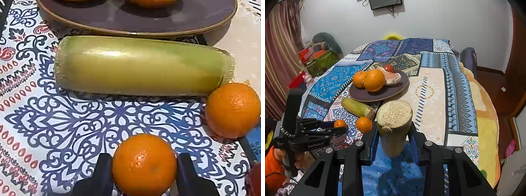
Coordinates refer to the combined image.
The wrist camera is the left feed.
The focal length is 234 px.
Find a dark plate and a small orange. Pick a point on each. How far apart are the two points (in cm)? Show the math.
Dark plate: pixel (183, 16), depth ≈ 19.2 cm
Small orange: pixel (145, 165), depth ≈ 10.3 cm
Gap in the image plane ≈ 10.8 cm
Depth gap = 19.2 − 10.3 = 8.9 cm
Total distance = √(gap in the image plane² + depth gap²) = √(10.8² + 8.9²) = 14.0 cm
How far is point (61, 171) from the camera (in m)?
0.121
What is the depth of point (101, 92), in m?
0.144
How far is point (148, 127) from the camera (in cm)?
14.4
